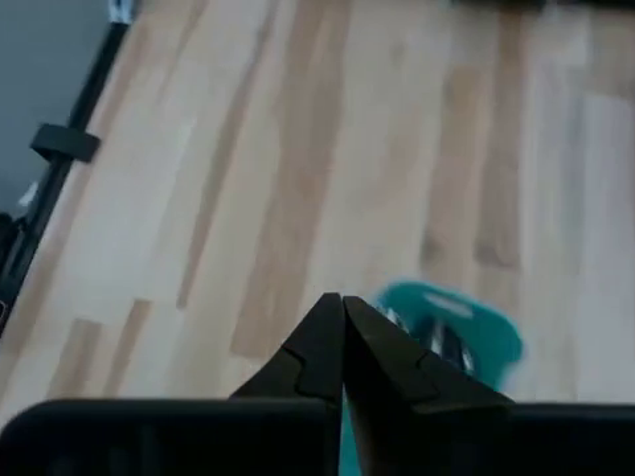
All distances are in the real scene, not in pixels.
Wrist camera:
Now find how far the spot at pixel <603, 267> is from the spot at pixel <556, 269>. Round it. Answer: 4 cm
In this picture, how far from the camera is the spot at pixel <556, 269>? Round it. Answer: 36 cm
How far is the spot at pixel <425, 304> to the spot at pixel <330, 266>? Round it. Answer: 8 cm
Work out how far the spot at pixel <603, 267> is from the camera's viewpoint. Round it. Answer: 36 cm
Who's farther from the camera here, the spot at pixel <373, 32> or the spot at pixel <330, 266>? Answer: the spot at pixel <373, 32>
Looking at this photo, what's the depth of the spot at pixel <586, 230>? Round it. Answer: 37 cm
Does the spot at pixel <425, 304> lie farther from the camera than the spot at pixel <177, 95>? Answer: no
